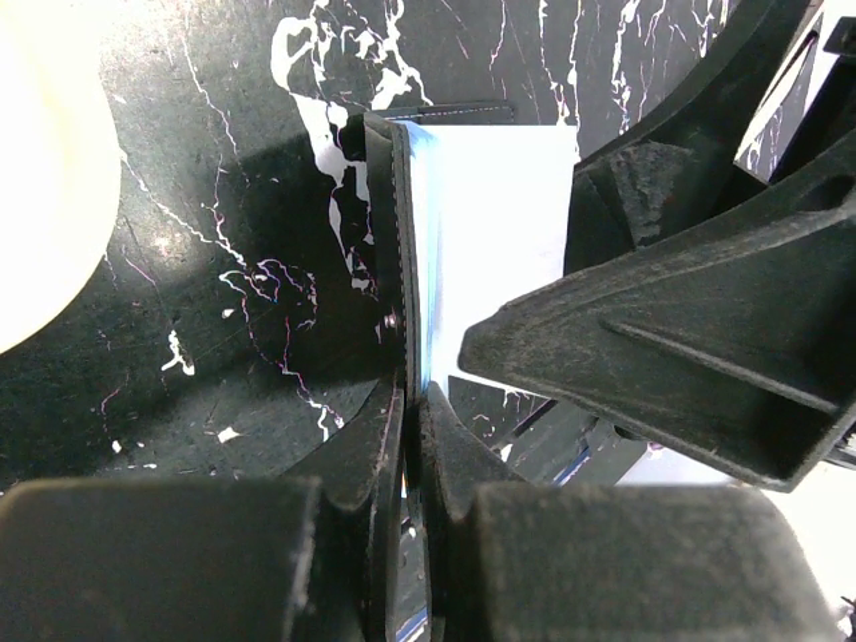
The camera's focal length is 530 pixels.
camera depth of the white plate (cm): 12.5
